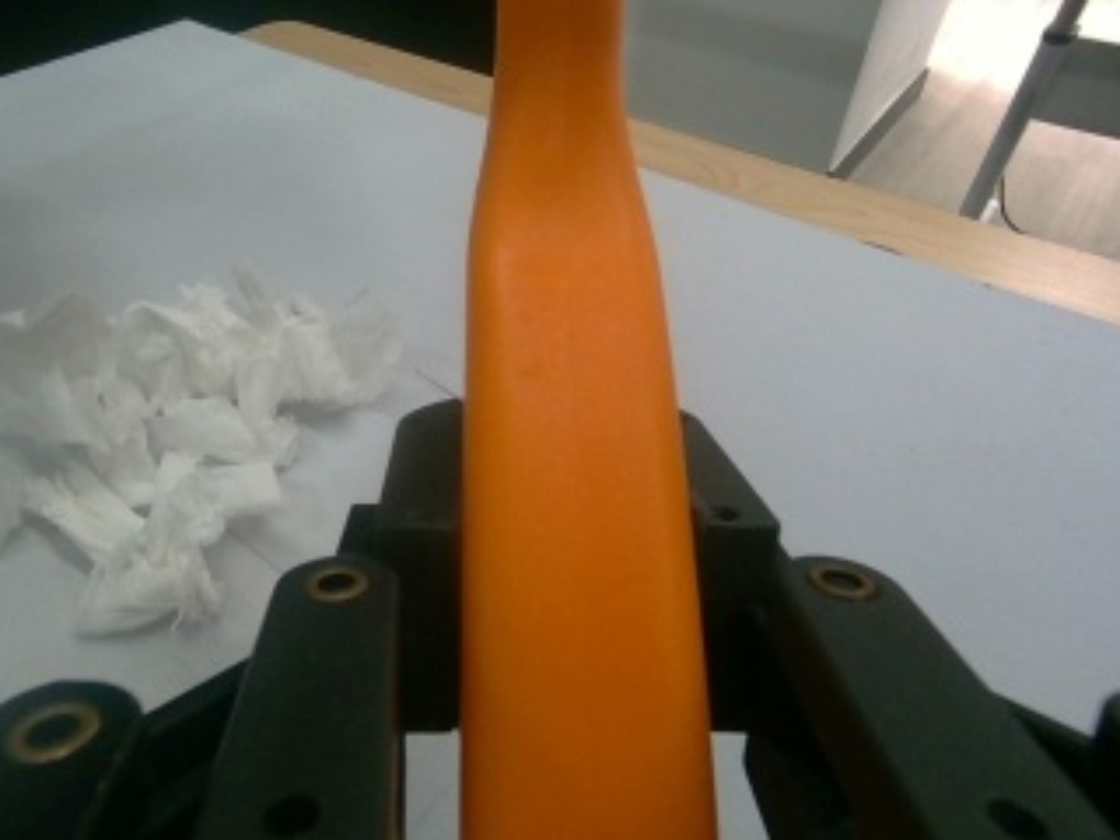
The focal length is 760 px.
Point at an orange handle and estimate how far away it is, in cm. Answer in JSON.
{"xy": [586, 764], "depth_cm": 6.5}
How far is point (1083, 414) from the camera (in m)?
0.277
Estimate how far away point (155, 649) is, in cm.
21.4
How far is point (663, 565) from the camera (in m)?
0.073
